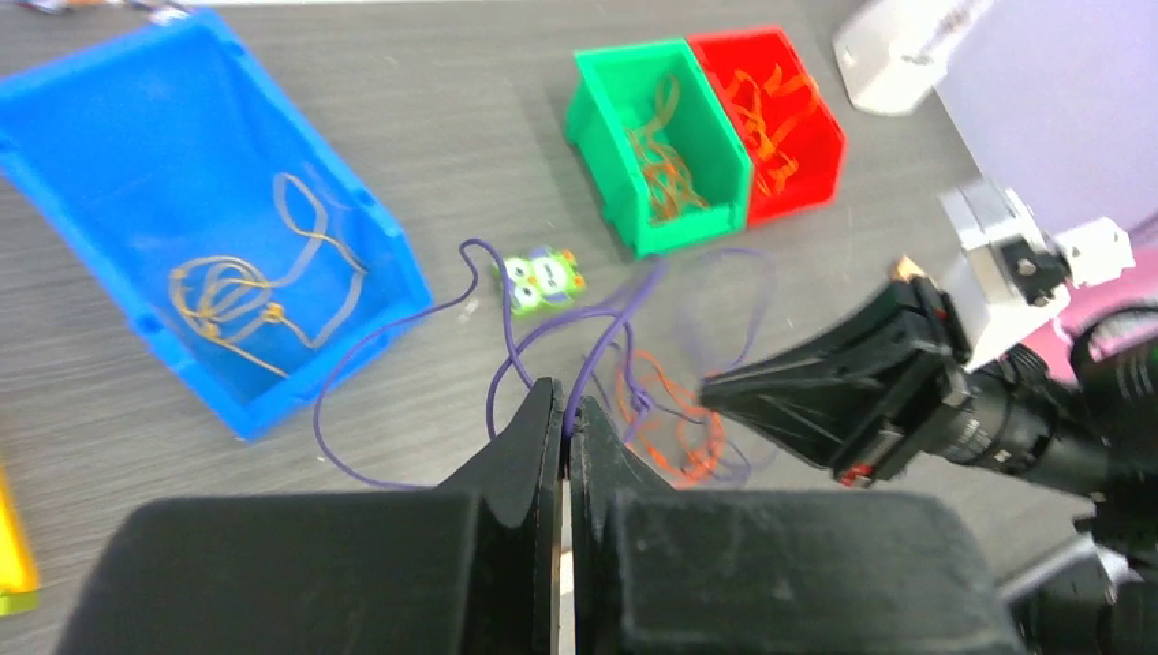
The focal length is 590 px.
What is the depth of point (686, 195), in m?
0.583
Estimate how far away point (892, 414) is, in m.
0.288
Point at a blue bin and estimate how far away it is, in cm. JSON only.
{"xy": [159, 139], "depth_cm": 42.7}
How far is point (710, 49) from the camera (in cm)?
57.1
